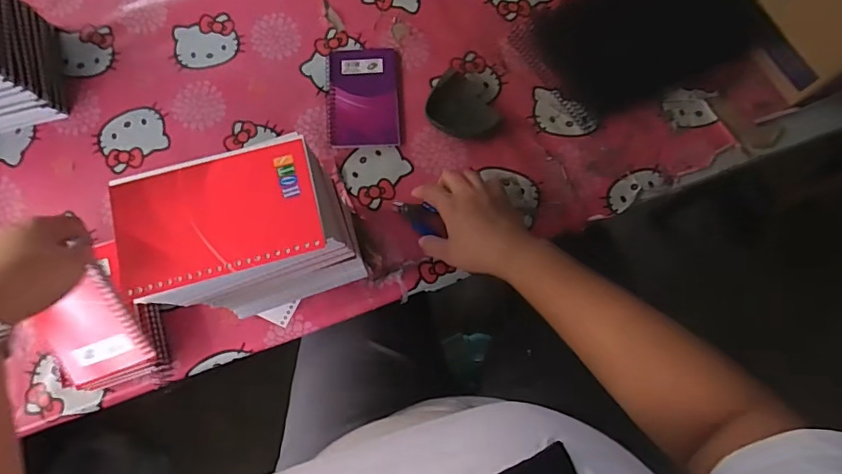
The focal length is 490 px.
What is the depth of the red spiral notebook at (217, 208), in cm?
32.0
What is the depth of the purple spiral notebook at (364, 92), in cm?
59.6
